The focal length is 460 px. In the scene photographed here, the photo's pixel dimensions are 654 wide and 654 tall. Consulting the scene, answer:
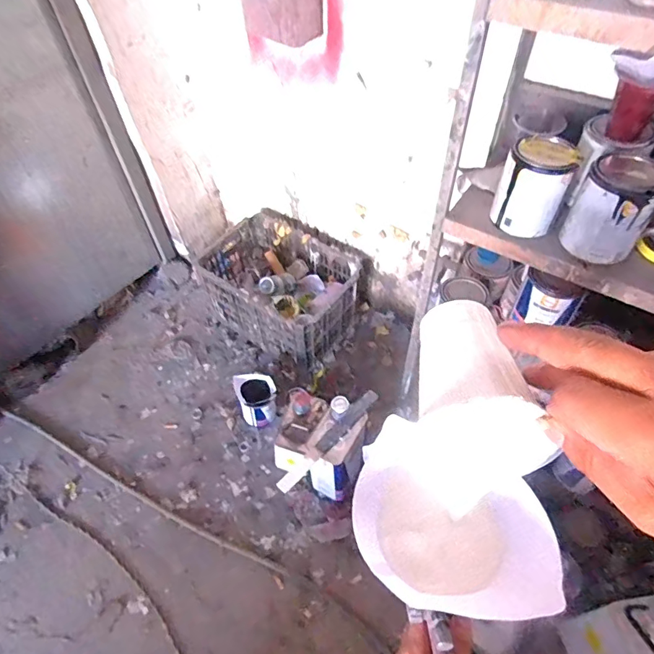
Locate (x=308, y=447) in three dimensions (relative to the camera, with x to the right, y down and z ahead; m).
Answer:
(-0.050, 0.317, 1.198)

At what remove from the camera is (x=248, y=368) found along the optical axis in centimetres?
159.0

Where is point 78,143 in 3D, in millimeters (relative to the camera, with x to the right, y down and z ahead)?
(-772, -569, 1414)

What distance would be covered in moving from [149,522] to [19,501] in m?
0.419

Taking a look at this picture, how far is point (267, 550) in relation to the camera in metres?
1.272

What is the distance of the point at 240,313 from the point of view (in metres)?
1.599

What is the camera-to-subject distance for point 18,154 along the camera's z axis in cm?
130.3

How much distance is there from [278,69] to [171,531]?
1326 mm

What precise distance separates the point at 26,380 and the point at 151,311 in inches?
19.36

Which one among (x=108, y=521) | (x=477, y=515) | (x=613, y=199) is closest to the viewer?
(x=477, y=515)

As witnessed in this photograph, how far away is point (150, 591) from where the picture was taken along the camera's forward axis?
1.207m

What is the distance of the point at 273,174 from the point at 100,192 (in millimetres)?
594

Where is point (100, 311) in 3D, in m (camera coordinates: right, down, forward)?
(-0.900, -0.060, 1.809)

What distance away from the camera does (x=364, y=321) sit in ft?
5.818

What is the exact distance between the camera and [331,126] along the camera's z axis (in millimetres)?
1322

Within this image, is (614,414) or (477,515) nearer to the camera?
(614,414)

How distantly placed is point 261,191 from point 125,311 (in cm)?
74.4

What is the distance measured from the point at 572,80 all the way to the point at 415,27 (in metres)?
0.345

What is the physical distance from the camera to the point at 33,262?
4.998ft

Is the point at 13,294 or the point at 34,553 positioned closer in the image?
the point at 34,553

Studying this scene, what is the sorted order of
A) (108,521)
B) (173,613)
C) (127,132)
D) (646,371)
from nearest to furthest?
(646,371) < (173,613) < (108,521) < (127,132)

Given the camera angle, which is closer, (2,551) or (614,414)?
(614,414)

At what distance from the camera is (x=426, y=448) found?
0.332 m
